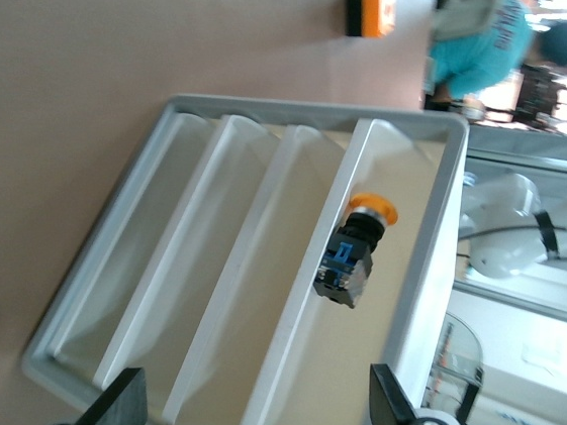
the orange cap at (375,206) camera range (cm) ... 28.8
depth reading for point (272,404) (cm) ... 25.7
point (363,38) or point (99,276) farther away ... point (363,38)
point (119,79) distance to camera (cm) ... 35.4
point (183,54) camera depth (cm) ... 41.2
